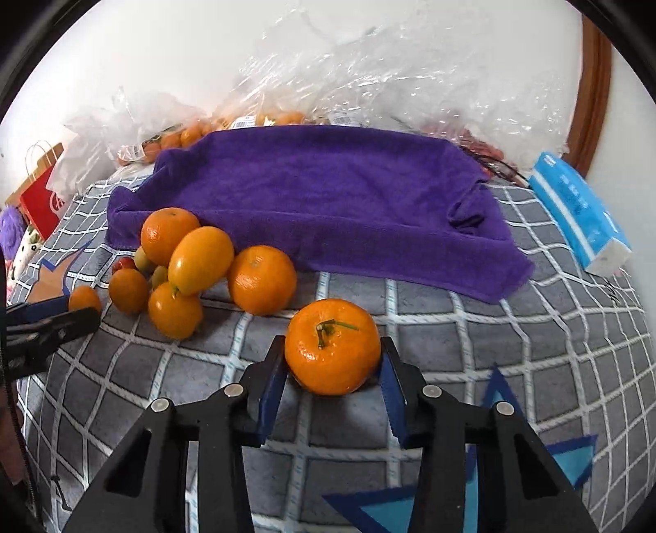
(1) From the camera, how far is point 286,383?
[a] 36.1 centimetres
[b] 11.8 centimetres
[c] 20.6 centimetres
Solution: b
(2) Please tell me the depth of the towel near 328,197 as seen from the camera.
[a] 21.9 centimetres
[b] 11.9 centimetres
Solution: a
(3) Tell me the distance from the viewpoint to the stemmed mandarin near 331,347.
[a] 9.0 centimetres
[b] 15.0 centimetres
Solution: a
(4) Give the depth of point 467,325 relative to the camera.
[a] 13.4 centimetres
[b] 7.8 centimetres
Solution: a
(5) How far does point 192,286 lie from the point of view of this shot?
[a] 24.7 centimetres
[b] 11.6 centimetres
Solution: b
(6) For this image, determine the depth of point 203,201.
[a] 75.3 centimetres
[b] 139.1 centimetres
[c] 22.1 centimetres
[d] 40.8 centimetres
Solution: c
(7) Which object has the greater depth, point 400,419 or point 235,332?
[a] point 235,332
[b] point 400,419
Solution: a
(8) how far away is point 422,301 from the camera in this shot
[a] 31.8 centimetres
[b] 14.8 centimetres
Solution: b
